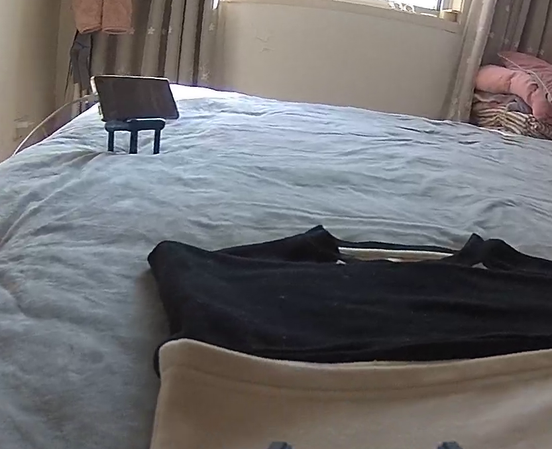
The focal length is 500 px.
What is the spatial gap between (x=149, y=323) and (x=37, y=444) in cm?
10.9

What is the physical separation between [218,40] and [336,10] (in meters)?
0.616

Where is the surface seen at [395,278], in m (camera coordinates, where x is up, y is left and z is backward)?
(-0.037, -0.083, -0.340)

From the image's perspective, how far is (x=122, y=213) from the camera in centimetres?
43.3

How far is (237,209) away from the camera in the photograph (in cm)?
47.3

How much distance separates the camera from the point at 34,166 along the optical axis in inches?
23.10

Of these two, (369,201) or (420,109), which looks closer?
(369,201)

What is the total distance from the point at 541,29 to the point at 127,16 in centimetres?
215.9

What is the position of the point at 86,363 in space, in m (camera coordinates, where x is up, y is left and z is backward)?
(-0.065, 0.099, -0.233)

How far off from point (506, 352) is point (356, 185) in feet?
1.275

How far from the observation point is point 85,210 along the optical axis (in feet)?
1.427

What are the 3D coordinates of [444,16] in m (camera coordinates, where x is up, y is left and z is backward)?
(1.207, -0.865, -2.495)

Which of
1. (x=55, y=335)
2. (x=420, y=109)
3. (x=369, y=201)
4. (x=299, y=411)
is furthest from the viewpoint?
(x=420, y=109)

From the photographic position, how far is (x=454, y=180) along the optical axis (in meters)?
0.715

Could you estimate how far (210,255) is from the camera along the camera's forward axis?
0.344 meters

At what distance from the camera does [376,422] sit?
207mm

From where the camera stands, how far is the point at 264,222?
1.468ft

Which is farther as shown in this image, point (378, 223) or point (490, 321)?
point (378, 223)

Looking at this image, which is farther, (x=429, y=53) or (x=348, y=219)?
(x=429, y=53)

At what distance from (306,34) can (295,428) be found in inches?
98.25

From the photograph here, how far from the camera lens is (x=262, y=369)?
0.213m

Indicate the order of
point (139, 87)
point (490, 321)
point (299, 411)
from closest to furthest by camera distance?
1. point (299, 411)
2. point (490, 321)
3. point (139, 87)

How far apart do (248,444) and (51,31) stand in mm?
2524
